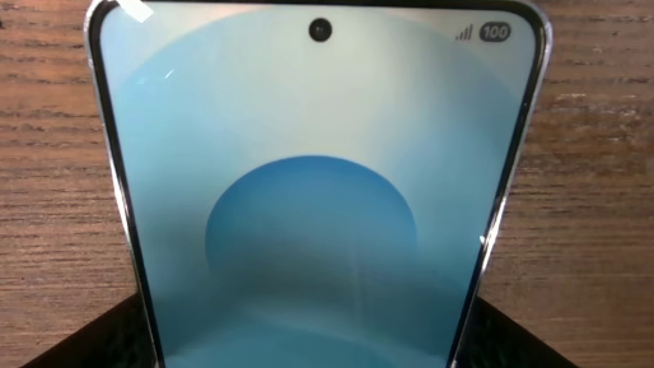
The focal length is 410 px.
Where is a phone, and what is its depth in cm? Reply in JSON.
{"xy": [316, 111], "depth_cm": 6.3}
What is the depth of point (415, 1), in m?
0.061
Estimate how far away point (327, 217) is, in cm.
7.1
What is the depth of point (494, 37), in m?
0.061
